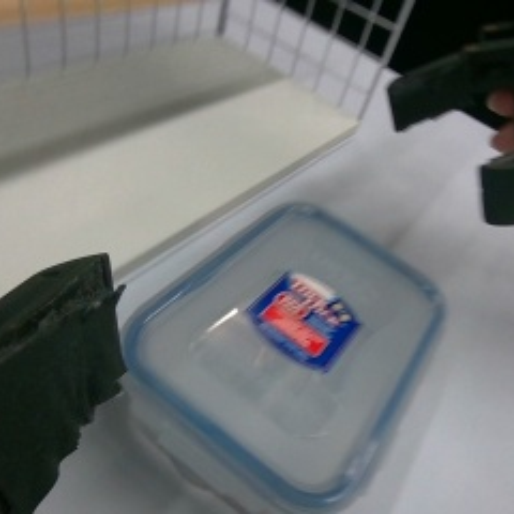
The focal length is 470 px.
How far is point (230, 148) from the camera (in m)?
0.298
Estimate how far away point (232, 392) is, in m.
0.146
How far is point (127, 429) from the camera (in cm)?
17.6
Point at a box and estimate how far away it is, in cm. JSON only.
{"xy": [283, 343], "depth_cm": 16.2}
